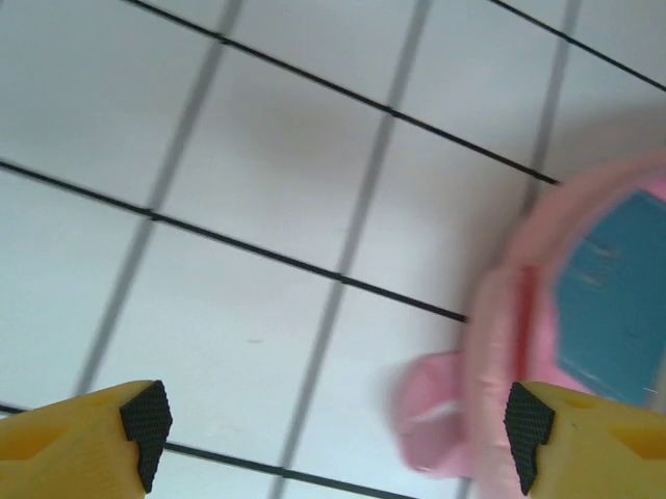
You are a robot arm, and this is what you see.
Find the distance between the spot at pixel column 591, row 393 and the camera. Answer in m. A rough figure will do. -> The depth is 0.21 m.
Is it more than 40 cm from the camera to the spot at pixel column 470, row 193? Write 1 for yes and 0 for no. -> 0
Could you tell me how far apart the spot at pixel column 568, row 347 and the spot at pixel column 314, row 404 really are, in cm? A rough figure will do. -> It comes to 13 cm.
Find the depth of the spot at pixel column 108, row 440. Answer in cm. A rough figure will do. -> Somewhere near 7 cm.
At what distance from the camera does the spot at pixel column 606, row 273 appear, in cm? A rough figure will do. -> About 22 cm.
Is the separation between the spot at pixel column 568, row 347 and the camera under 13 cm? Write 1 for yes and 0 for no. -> 0
